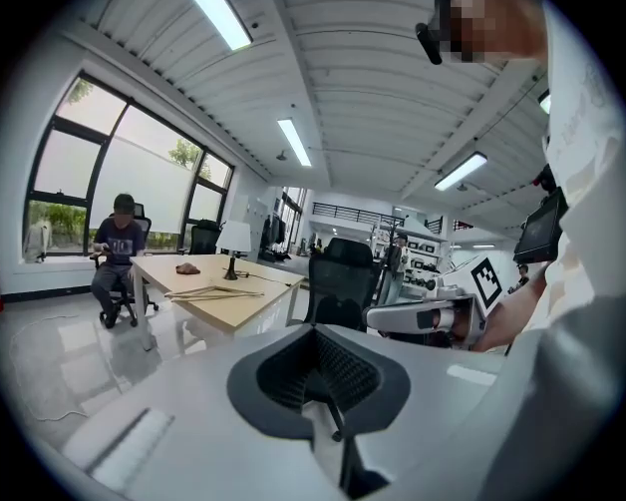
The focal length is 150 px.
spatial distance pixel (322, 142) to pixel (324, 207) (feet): 9.4
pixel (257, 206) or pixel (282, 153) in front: pixel (282, 153)
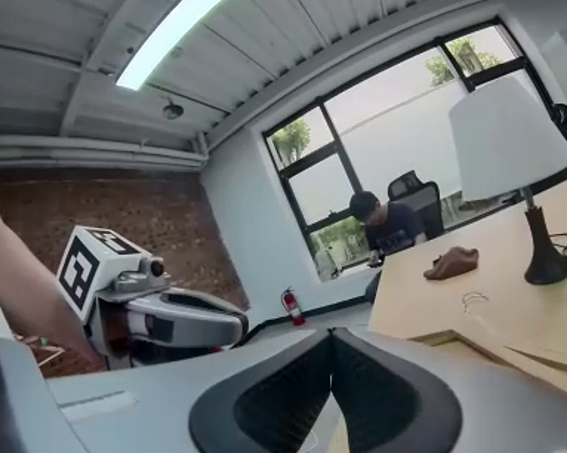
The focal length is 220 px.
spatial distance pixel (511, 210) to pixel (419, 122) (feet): 6.5
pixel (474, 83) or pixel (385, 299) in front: pixel (385, 299)
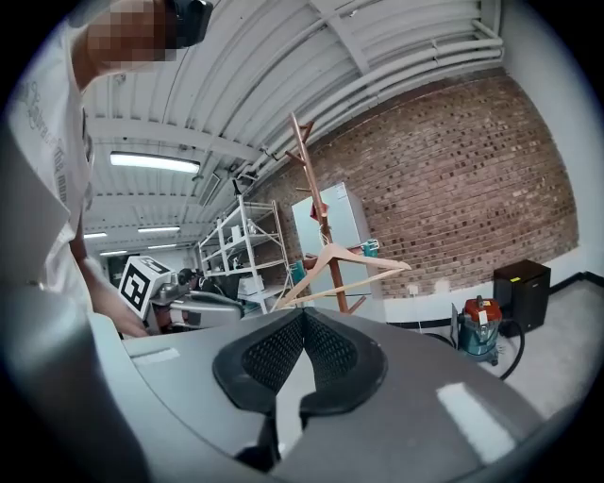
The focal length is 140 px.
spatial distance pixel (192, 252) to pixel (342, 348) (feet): 19.3
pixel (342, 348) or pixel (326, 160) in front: pixel (342, 348)
